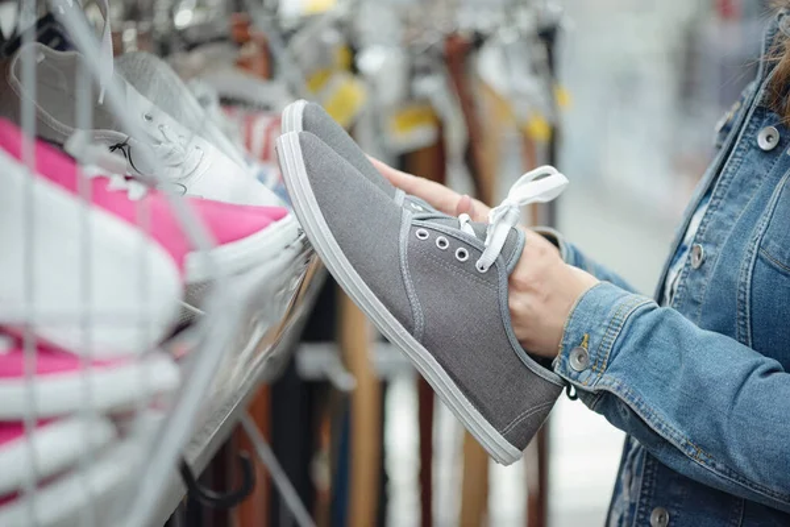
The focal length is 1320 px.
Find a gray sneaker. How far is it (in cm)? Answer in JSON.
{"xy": [431, 287], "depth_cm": 86.9}
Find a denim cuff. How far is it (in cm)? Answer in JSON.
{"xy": [594, 333], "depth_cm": 85.0}
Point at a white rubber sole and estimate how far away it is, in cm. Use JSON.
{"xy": [378, 307], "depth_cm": 85.0}
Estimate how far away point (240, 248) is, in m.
0.69
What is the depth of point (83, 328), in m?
0.61
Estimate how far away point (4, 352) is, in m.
0.61
